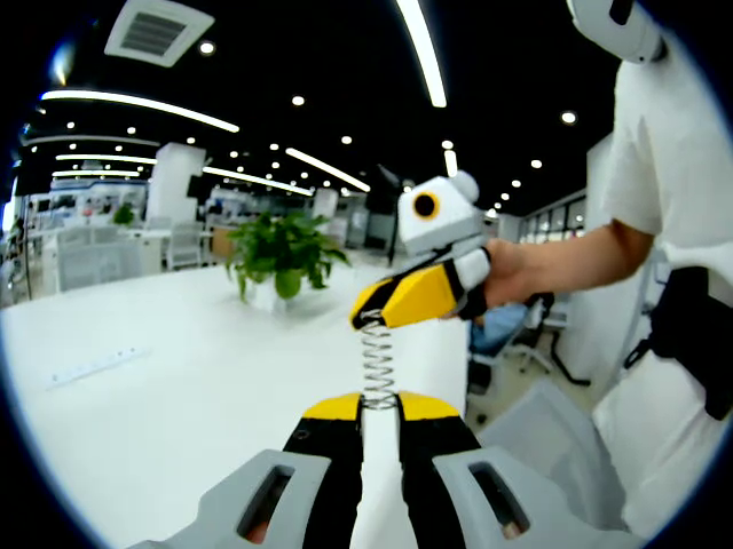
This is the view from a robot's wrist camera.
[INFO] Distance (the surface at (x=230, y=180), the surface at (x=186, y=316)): 5.991 m
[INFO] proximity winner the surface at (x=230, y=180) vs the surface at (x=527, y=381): The surface at (x=527, y=381)
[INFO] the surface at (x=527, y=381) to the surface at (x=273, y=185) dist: 6.437 m
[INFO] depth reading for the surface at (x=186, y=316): 0.503 m
